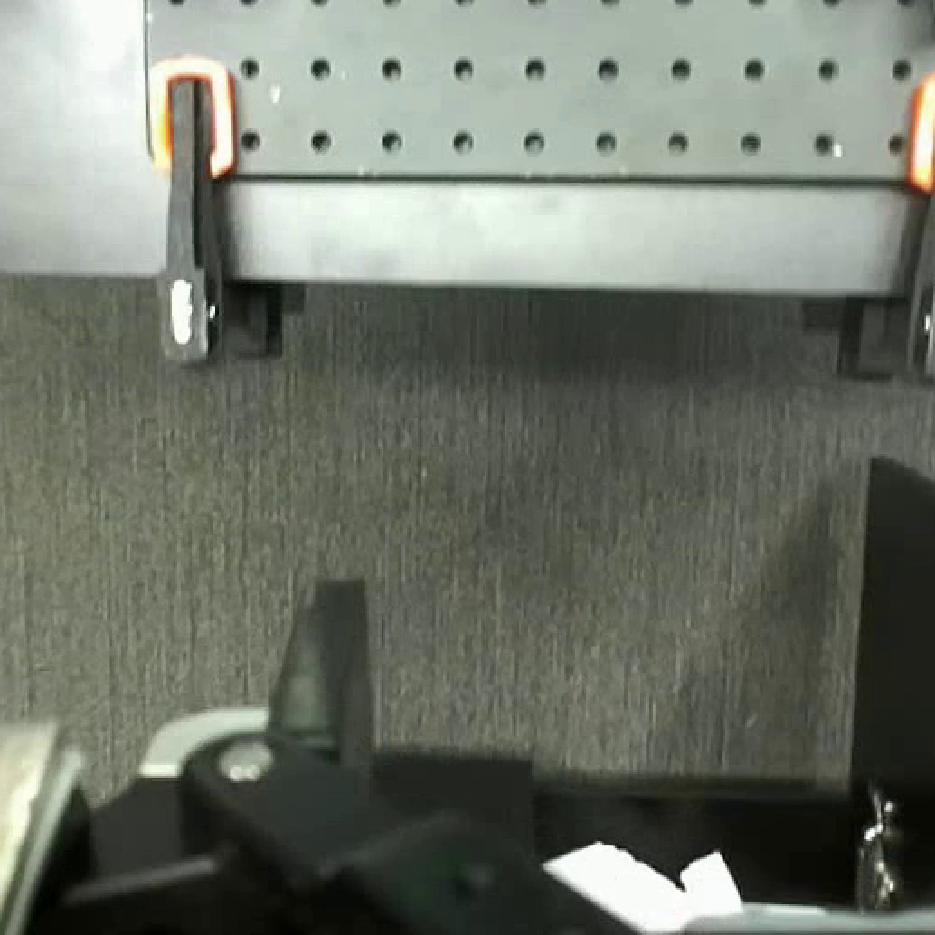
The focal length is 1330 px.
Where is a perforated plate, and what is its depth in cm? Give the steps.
Location: (543, 13)
Edge pixels: (147, 10), (930, 10)
Size in pixels = 930 - 147 = 783 px
Actual size ≈ 27.5 cm
Distance = focal length × actual size / size in pixels = 1330 × 27.5 / 783 = 46.7 cm
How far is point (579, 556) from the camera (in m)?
1.277
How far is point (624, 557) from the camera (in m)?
1.275
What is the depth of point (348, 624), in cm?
14.0
